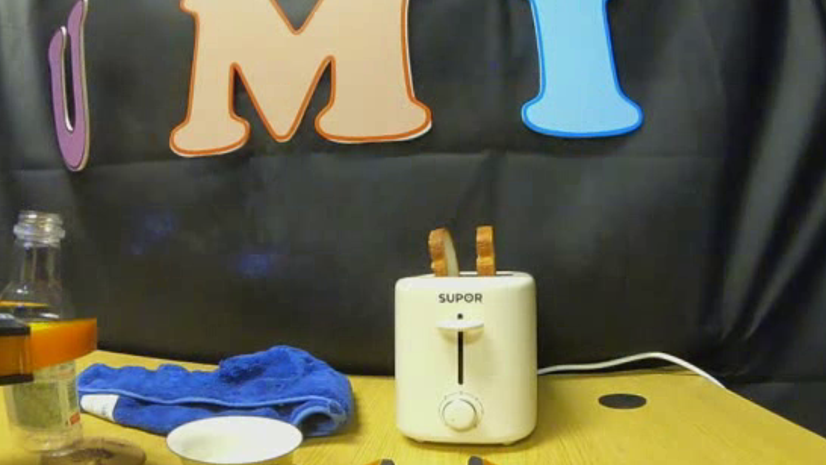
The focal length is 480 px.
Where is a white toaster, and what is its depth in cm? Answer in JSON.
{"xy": [466, 315], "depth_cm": 40.1}
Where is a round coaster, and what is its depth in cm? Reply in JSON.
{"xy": [103, 459], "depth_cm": 29.9}
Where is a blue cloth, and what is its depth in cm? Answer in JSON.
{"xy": [277, 383], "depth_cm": 46.9}
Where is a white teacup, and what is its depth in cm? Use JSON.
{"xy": [236, 449], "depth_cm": 29.0}
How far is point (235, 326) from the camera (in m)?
0.682
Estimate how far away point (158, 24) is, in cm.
60.8
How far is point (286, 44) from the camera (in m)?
0.603
